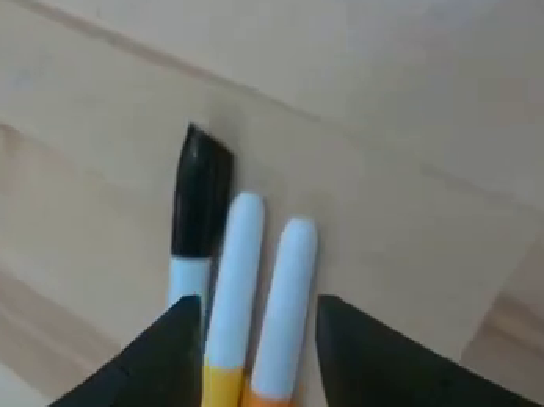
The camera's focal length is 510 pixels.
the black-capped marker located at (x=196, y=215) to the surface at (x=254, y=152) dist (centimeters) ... 2.4
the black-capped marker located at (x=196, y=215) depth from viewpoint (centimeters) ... 14.4
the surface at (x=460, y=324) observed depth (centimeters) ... 13.7
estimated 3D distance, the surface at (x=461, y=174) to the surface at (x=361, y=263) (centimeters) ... 3.4
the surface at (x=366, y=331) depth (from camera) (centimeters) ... 8.8
